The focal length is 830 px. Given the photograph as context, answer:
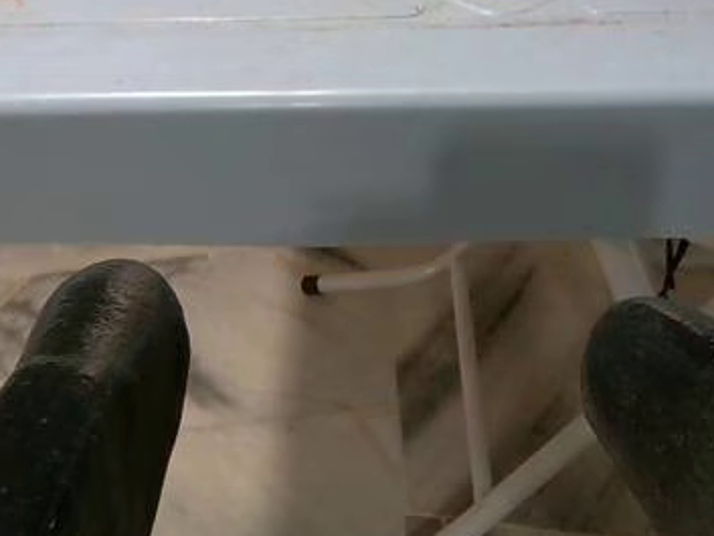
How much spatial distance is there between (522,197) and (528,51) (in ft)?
0.105

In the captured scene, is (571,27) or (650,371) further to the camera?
(571,27)

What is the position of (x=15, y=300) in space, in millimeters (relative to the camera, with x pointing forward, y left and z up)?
(1112, 474, -45)

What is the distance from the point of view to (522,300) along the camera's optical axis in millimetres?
1057

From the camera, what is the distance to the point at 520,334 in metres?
1.018

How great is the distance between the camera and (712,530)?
7.6 centimetres

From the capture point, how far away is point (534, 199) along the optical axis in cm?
18.5

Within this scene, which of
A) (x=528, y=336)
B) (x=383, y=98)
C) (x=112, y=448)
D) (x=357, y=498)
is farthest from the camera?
(x=528, y=336)

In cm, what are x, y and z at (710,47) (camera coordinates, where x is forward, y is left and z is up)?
(18.2, -7.8, 4.9)

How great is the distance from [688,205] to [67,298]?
0.145 m

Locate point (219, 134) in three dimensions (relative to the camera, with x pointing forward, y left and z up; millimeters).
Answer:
(176, 30, 29)

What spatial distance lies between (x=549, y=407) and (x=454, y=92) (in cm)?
82.0

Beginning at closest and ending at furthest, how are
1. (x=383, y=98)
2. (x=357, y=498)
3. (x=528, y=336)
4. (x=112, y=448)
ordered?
(x=112, y=448)
(x=383, y=98)
(x=357, y=498)
(x=528, y=336)

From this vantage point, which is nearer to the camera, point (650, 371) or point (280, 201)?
point (650, 371)

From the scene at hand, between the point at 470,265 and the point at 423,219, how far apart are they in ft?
3.034

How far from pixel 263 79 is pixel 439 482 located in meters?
0.758

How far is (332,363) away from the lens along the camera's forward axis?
0.976m

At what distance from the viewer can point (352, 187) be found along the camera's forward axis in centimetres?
18.3

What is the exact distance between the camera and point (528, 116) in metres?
0.173

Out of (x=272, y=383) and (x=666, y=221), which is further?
(x=272, y=383)

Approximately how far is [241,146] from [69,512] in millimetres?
126

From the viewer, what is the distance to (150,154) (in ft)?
0.590

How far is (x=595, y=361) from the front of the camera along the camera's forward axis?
4.01 inches
